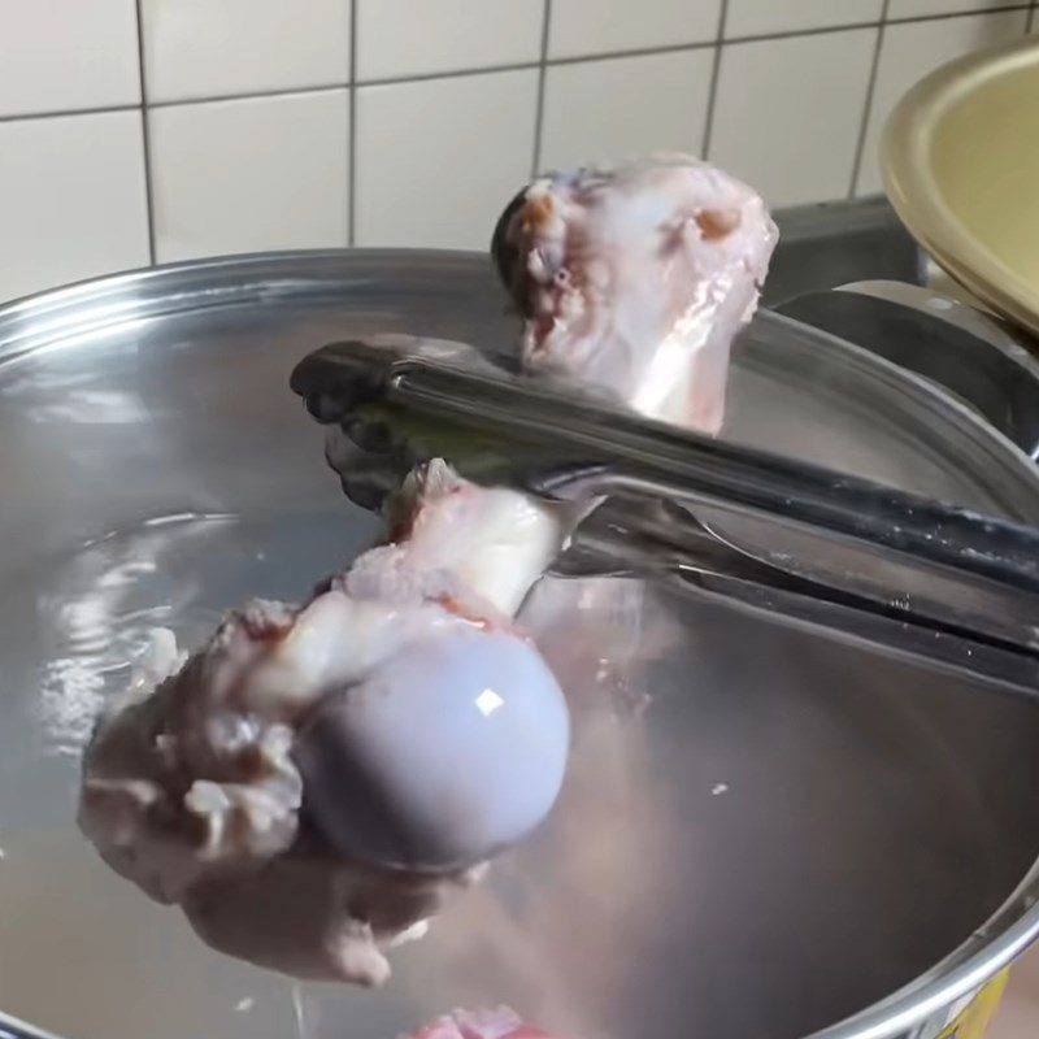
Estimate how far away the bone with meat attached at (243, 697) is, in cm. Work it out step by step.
Edge pixels: (437, 460), (292, 977)
Real size ≈ 12.1 cm
Size in pixels = √((437 - 292)² + (977 - 460)²) = 537 px
Focal length ≈ 1590 px
Depth = focal length × real size / size in pixels = 1590 × 12.1 / 537 = 35.8 cm
